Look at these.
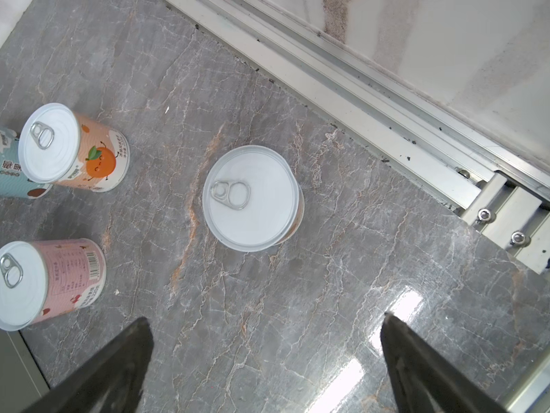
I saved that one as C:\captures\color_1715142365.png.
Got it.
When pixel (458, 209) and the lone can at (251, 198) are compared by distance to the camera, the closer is the lone can at (251, 198).
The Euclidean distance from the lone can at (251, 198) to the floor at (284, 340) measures 0.13 meters.
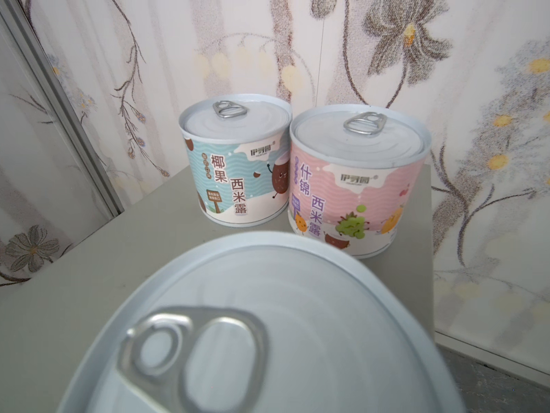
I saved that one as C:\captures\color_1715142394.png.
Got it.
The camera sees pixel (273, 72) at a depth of 0.33 meters.
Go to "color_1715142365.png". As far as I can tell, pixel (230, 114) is 0.25 meters from the camera.
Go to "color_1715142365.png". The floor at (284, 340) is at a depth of 0.22 meters.
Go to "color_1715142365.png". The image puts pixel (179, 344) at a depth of 0.24 meters.
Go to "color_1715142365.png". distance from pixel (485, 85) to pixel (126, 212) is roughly 0.38 meters
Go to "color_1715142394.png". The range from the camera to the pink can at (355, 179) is 0.11 meters.
